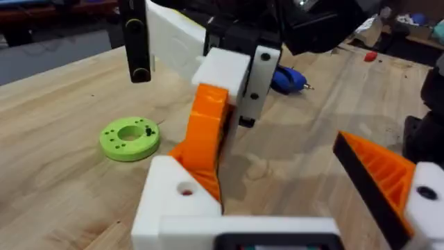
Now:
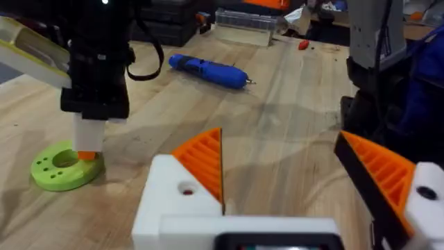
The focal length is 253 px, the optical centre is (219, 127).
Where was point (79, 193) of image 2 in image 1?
[137, 164]
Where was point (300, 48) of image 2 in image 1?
[366, 59]
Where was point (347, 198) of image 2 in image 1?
hidden
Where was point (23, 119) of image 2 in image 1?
[98, 92]
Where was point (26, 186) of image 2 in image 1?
[93, 151]
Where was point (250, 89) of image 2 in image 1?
[306, 94]
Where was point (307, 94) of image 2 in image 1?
[368, 108]
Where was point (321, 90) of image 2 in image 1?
[384, 106]
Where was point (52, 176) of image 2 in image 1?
[116, 147]
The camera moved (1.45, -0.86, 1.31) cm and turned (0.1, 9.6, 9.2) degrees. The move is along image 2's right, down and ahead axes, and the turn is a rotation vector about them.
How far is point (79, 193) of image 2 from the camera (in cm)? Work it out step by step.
In image 1: (137, 164)
Lens distortion: small
Corrected for the turn = (137, 164) rotated by (-0.1, -9.6, -9.2) degrees = (95, 184)
Parallax in x = 95 − 79 = 16 px
Pixels from centre = 95 − 219 = -124 px
Depth = (focal length × move right − pixels from centre × move ahead) / parallax = (253 × 1.45 − (-124) × 1.31) / 16 = (366.85 − (-162.44)) / 16 = 529.29 / 16 = 33.1 cm
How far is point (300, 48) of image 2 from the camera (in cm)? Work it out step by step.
In image 1: (366, 59)
Lens distortion: small
Corrected for the turn = (366, 59) rotated by (-0.1, -9.6, -9.2) degrees = (303, 47)
Parallax in x = 303 − 300 = 3 px, too small to triangulate
Depth ≈ 82.8 cm
